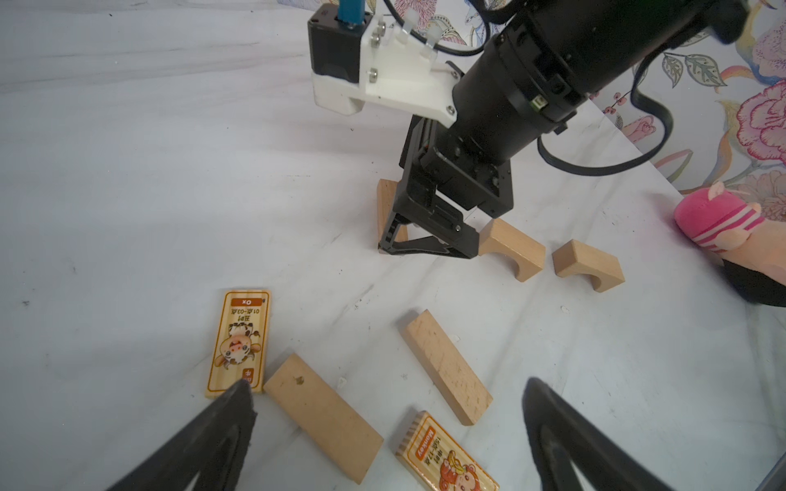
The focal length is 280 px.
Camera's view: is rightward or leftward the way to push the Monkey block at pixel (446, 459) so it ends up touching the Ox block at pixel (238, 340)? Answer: leftward
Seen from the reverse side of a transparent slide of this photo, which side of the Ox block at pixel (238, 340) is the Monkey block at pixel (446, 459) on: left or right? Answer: left
